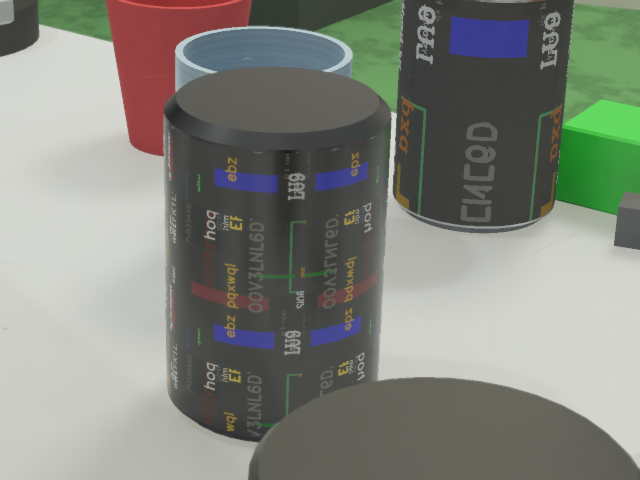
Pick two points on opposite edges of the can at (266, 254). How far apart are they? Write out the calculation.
Real size ≈ 7.2 cm
Edge pixels: (165, 254), (384, 254)
Size in pixels = 384 - 165 = 219 px
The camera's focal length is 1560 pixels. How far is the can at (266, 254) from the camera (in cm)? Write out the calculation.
Distance from the camera = focal length * real size / size in pixels = 1560 * 7.2 / 219 = 51.3 cm
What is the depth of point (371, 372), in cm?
52.9
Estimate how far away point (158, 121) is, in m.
0.748
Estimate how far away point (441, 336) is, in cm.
59.4
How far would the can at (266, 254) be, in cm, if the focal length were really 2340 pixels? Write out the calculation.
Distance from the camera = focal length * real size / size in pixels = 2340 * 7.2 / 219 = 76.9 cm
